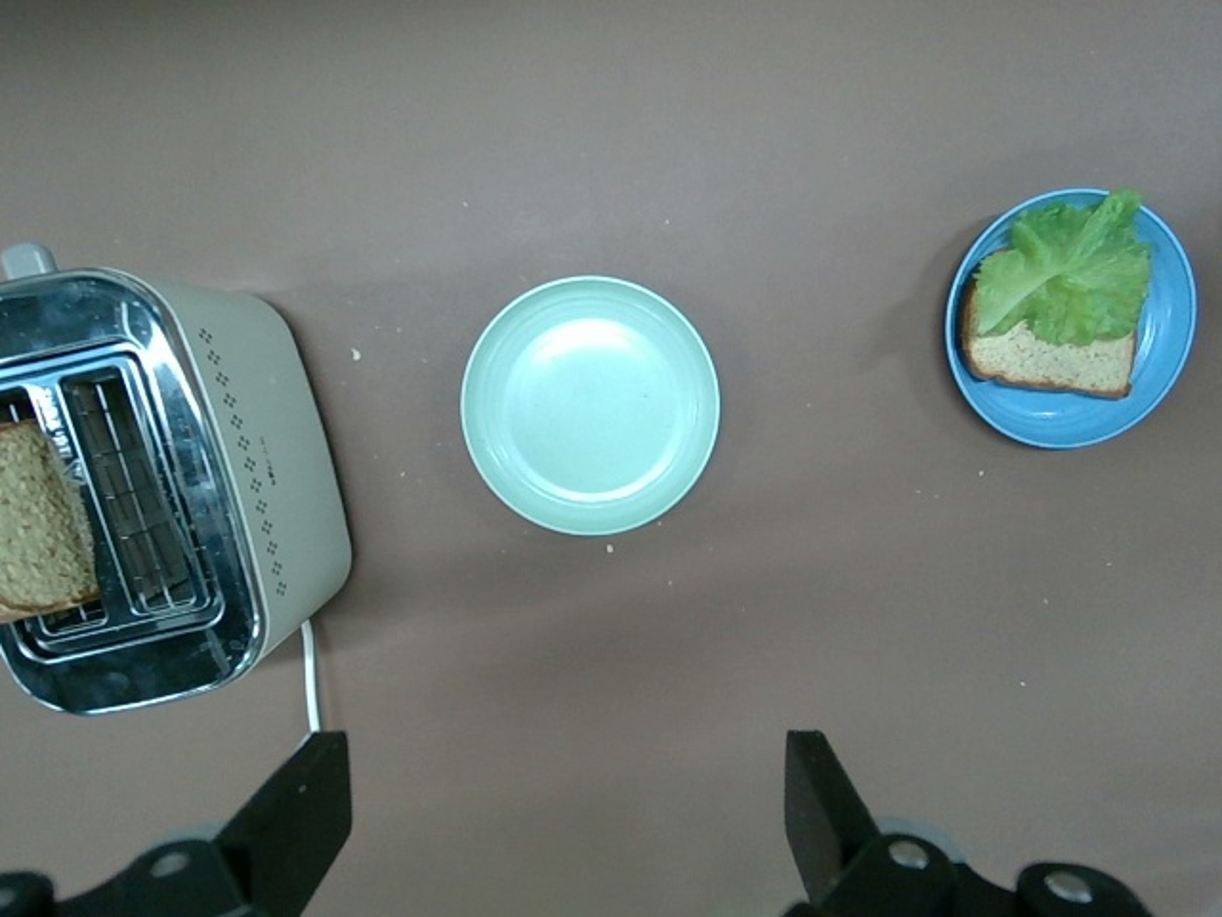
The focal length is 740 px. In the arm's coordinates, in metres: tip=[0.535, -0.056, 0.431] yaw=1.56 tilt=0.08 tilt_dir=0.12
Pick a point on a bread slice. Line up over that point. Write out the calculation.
Bread slice: pixel (48, 574)
Spot straight below the gripper: (598, 453)
Offset right in the picture ≈ -0.304 m
Offset up in the picture ≈ -0.033 m
Picture right, in the arm's axes = (cos(yaw), sin(yaw)) = (cos(1.56), sin(1.56)) = (0.011, 1.000)
Picture up, in the arm's axes = (-sin(yaw), cos(yaw)) = (-1.000, 0.011)
Move = offset right × picture right + offset up × picture up = -0.304 × (0.011, 1.000) + (-0.033) × (-1.000, 0.011) = (0.030, -0.304) m
New position = tip + move = (0.535, -0.056) + (0.030, -0.304) = (0.565, -0.360) m
Length of the move = √(0.030² + (-0.304)²) = 0.305 m
Lined up before moving (within 0.02 m)? 0.305 ≥ 0.02, so no
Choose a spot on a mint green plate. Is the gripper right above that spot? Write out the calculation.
Mint green plate: pixel (592, 402)
Spot straight below the gripper: (598, 453)
Offset right in the picture ≈ -0.003 m
Offset up in the picture ≈ 0.041 m
Picture right, in the arm's axes = (cos(yaw), sin(yaw)) = (cos(1.56), sin(1.56)) = (0.011, 1.000)
Picture up, in the arm's axes = (-sin(yaw), cos(yaw)) = (-1.000, 0.011)
Move = offset right × picture right + offset up × picture up = -0.003 × (0.011, 1.000) + 0.041 × (-1.000, 0.011) = (-0.041, -0.003) m
New position = tip + move = (0.535, -0.056) + (-0.041, -0.003) = (0.494, -0.059) m
Length of the move = √((-0.041)² + (-0.003)²) = 0.041 m
Lined up (within 0.02 m)? 0.041 ≥ 0.02, so no
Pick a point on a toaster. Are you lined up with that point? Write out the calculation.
Toaster: pixel (167, 390)
Spot straight below the gripper: (598, 453)
Offset right in the picture ≈ -0.234 m
Offset up in the picture ≈ 0.066 m
Picture right, in the arm's axes = (cos(yaw), sin(yaw)) = (cos(1.56), sin(1.56)) = (0.011, 1.000)
Picture up, in the arm's axes = (-sin(yaw), cos(yaw)) = (-1.000, 0.011)
Move = offset right × picture right + offset up × picture up = -0.234 × (0.011, 1.000) + 0.066 × (-1.000, 0.011) = (-0.069, -0.233) m
New position = tip + move = (0.535, -0.056) + (-0.069, -0.233) = (0.466, -0.289) m
Length of the move = √((-0.069)² + (-0.233)²) = 0.243 m
Lined up (within 0.02 m)? 0.243 ≥ 0.02, so no
